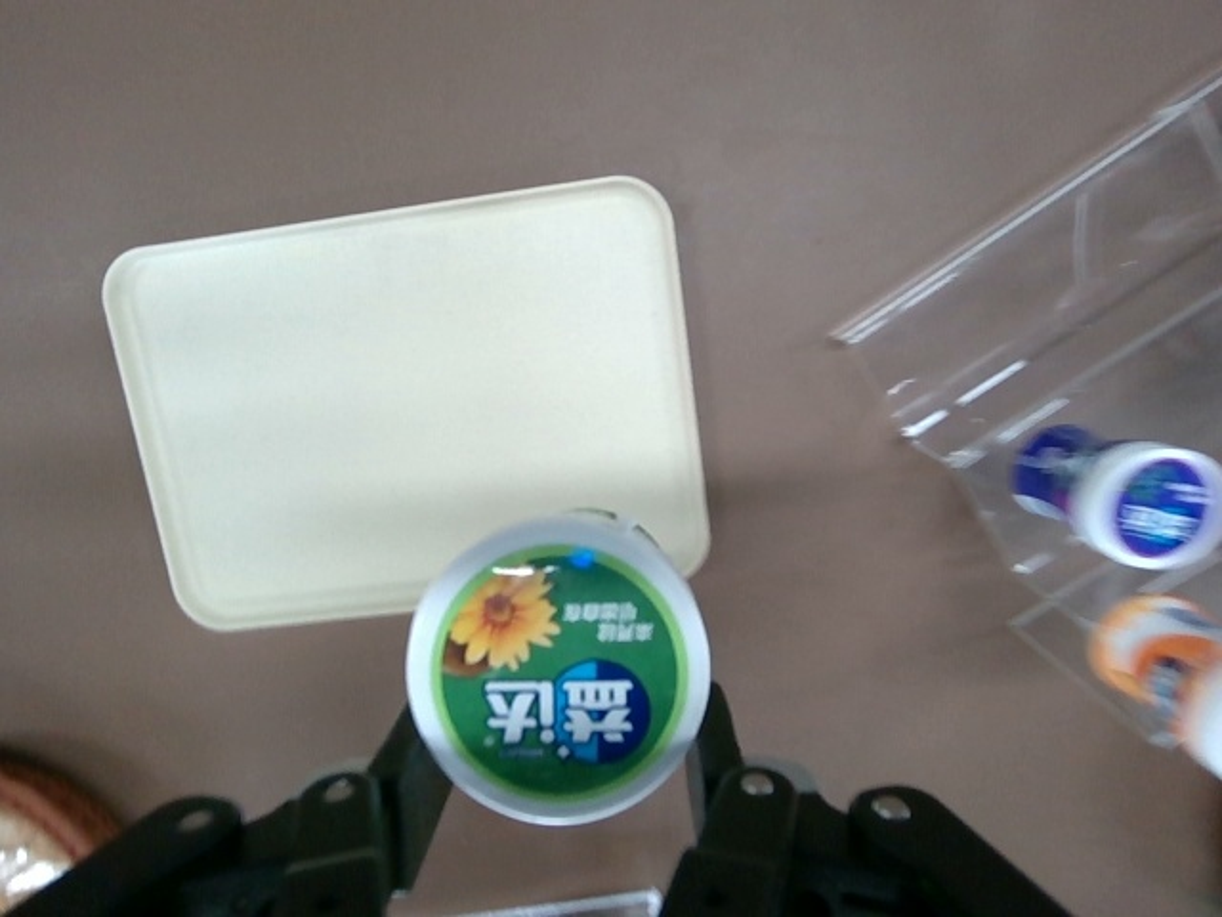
| the green gum at [558, 671] grip opening (cm) | 5 |
| farthest of the orange-lidded canister at [1156, 650] and the green gum at [558, 671] | orange-lidded canister |
